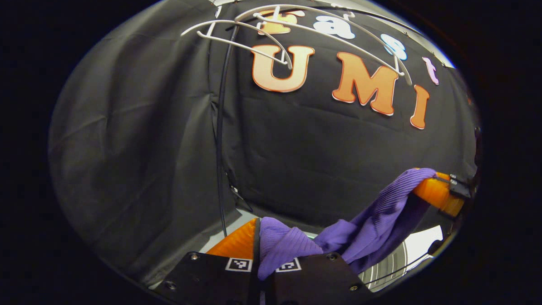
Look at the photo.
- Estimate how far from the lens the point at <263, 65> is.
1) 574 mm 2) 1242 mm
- 1
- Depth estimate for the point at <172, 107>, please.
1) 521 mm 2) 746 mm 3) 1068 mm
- 1
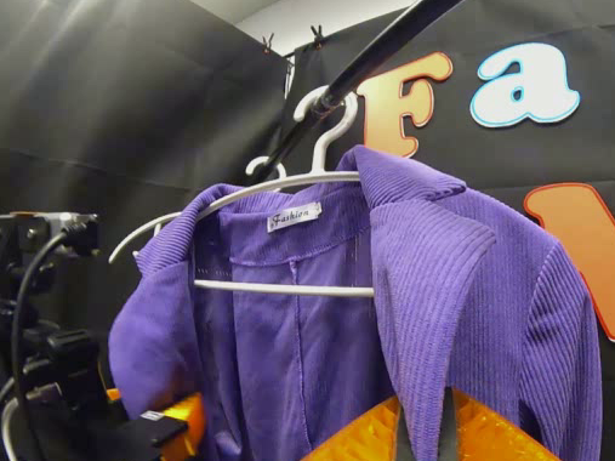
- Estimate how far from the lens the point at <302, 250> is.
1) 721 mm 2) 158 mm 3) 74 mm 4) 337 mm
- 4
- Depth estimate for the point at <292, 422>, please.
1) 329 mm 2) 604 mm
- 1
